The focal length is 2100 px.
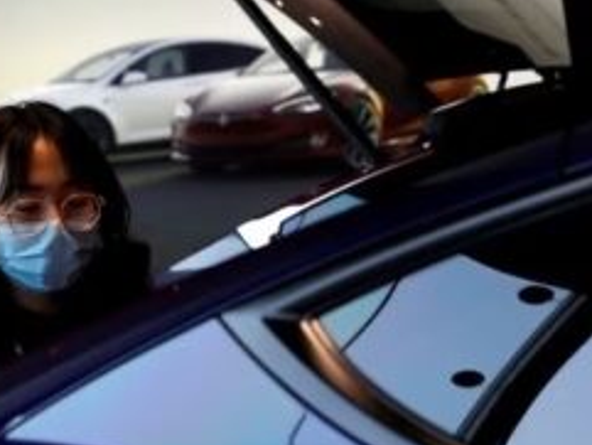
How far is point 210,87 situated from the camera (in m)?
4.76

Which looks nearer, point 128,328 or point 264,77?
point 128,328

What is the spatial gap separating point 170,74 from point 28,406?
2.96m

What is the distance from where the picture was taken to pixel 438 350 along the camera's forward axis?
2209mm

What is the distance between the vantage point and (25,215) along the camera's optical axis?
2.80m

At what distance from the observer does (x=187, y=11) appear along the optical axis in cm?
475

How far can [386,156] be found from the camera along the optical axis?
2477 millimetres

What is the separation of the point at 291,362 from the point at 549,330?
29.8 inches

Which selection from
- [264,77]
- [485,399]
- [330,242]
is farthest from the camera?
[264,77]

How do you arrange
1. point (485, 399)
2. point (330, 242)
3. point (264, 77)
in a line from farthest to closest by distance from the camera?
point (264, 77)
point (485, 399)
point (330, 242)

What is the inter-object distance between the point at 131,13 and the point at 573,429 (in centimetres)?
262

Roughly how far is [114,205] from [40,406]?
3.41 ft

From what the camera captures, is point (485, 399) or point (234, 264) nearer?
point (234, 264)

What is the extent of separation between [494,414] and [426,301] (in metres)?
0.24

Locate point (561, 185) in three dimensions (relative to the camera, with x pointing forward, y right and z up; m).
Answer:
(1.69, 0.21, 0.03)

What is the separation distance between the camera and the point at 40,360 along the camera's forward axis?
1879 mm

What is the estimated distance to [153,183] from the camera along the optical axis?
4808 mm

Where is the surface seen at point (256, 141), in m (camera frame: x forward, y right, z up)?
(4.76, -0.09, 0.18)

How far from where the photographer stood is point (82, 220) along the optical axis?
9.23ft

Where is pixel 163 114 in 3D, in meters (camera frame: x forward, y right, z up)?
(4.77, -0.30, 0.25)

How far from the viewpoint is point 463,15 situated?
8.71ft

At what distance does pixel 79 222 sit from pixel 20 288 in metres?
0.12
